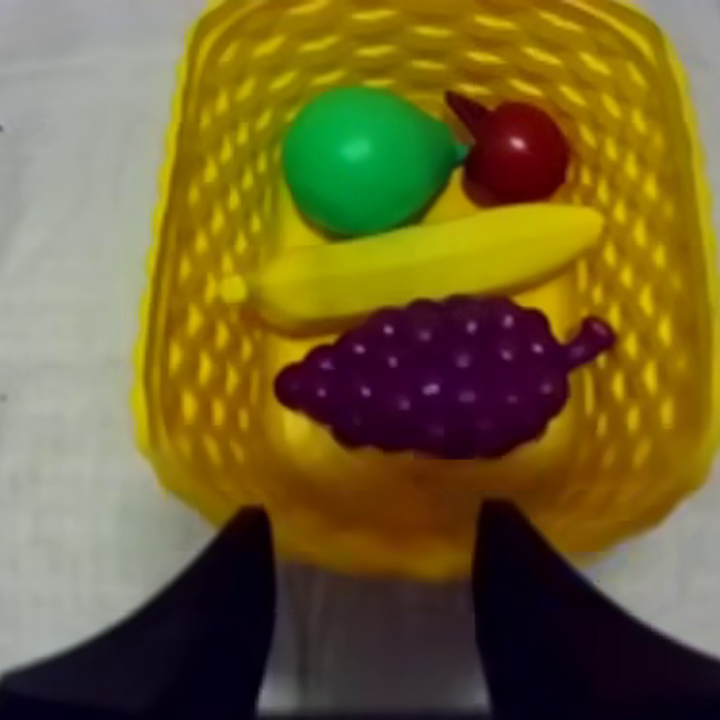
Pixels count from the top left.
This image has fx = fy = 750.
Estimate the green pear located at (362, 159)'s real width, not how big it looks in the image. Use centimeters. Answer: About 6.8 cm.
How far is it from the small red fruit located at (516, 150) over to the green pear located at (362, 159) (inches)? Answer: My estimate is 2.7 in.
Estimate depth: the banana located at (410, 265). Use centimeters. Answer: About 29.5 cm.
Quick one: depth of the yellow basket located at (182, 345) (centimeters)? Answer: Approximately 23.5 cm.
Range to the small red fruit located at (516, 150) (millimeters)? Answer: 306 mm from the camera.
